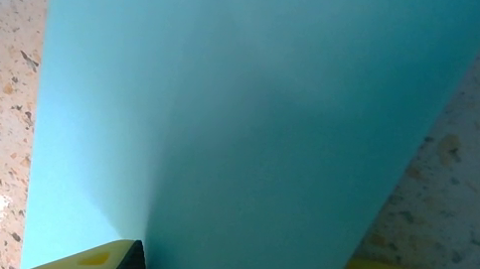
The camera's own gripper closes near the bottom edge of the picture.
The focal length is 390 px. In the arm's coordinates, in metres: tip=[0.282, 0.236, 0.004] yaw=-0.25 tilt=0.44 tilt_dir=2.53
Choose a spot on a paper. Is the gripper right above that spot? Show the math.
Paper: at (261, 41)
Going straight down, the gripper lands at: (218, 258)
Gap right in the image ≈ 0.009 m
Gap up in the image ≈ 0.052 m
Image right, in the arm's axes = (cos(yaw), sin(yaw)) = (cos(-0.25), sin(-0.25)) = (0.969, -0.247)
Image up, in the arm's axes = (-sin(yaw), cos(yaw)) = (0.247, 0.969)
Move = gap right * image right + gap up * image up = 0.009 * (0.969, -0.247) + 0.052 * (0.247, 0.969) = (0.022, 0.048) m
Goal = tip + move = (0.282, 0.236) + (0.022, 0.048) = (0.304, 0.284) m
Length of the move = sqrt(0.022^2 + 0.048^2) = 0.053 m
Lined up (within 0.02 m)? 0.053 >= 0.02, so no
